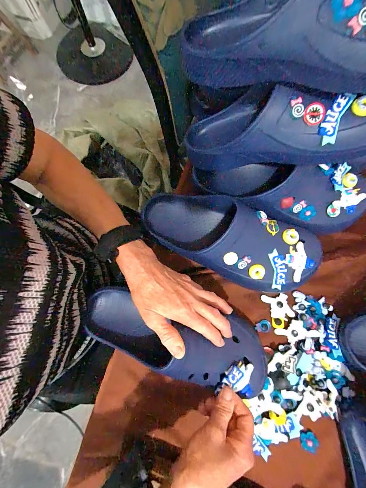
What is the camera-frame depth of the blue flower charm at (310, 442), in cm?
33.6
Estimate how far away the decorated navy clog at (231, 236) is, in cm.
36.5
